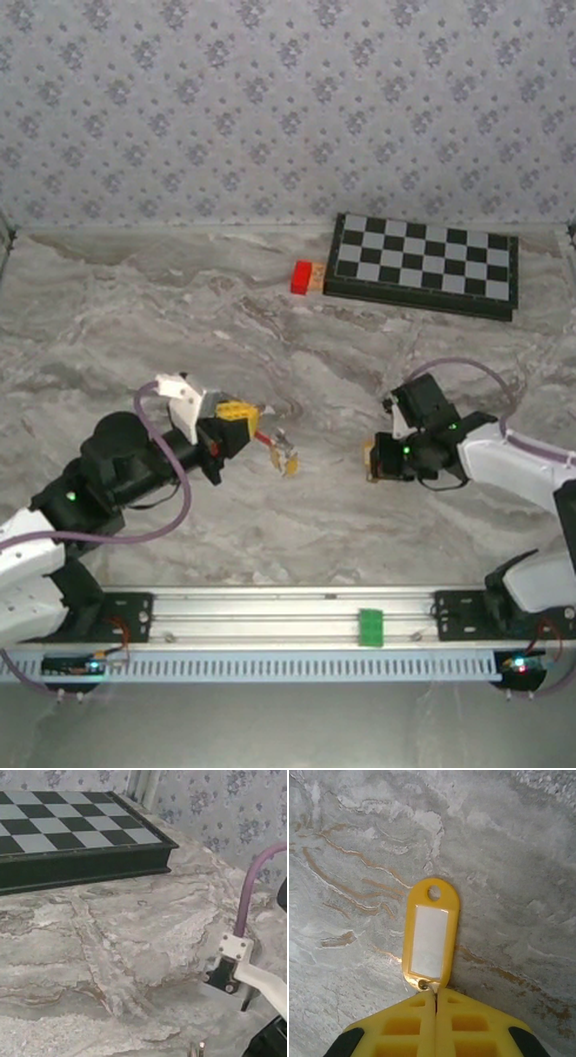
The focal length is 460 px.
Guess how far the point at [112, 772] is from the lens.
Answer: about 88.0 centimetres
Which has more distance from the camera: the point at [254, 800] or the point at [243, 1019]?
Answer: the point at [254, 800]
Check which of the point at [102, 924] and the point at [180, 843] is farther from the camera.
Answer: the point at [180, 843]
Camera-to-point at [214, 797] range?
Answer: about 84.5 centimetres
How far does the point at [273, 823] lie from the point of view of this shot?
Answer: about 77.8 centimetres
